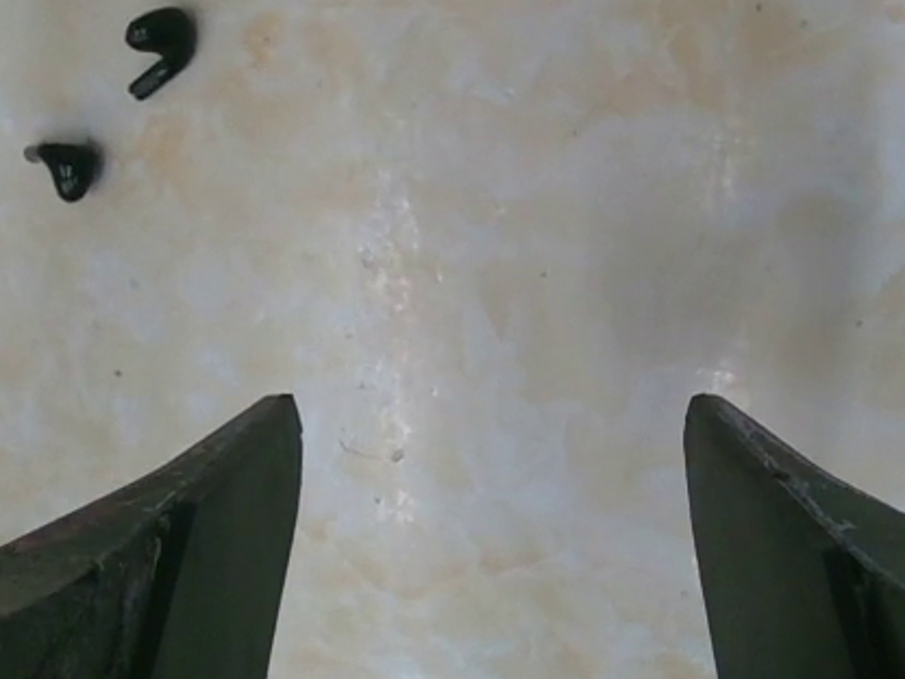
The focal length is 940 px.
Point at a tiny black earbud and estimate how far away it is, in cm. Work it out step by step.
Location: (162, 33)
Opposite edges: (160, 9), (164, 83)
Apparent size = √((164 - 160)² + (83 - 9)²) = 74 px
Physical size ≈ 2.1 cm
Distance = focal length · physical size / apparent size = 940 · 2.1 / 74 = 26.7 cm
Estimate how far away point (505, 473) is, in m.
0.254
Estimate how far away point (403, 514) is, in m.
0.269
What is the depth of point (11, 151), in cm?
30.7
